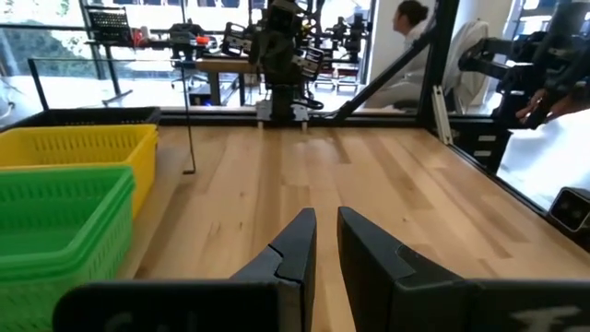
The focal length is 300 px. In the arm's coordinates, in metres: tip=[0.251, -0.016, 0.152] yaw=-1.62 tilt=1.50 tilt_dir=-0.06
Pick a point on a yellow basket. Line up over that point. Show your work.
Yellow basket: at (85, 146)
Going straight down, the gripper lands: below the image
Error right in the image ≈ -0.266 m
Error up in the image ≈ 0.247 m
Image right, in the arm's axes = (cos(yaw), sin(yaw)) = (cos(-1.62), sin(-1.62)) = (-0.049, -0.999)
Image up, in the arm's axes = (-sin(yaw), cos(yaw)) = (0.999, -0.049)
Move = error right × image right + error up × image up = -0.266 × (-0.049, -0.999) + 0.247 × (0.999, -0.049) = (0.260, 0.254) m
New position = tip + move = (0.251, -0.016) + (0.260, 0.254) = (0.511, 0.238) m
Length of the move = √(0.260² + 0.254²) = 0.363 m
Lined up before the move (within 0.02 m)? 0.363 ≥ 0.02, so no
